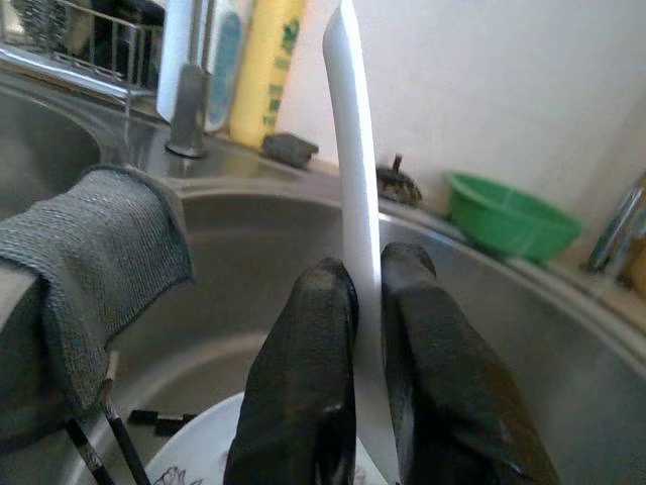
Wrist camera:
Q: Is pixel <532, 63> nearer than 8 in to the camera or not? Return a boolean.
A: False
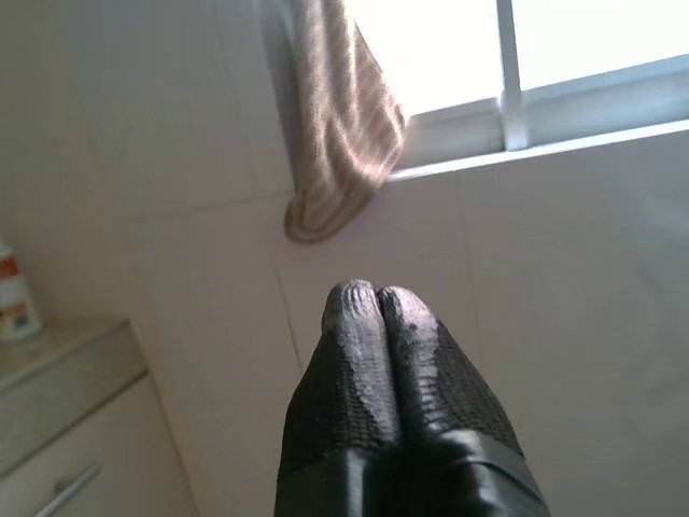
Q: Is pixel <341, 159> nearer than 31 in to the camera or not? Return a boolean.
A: True
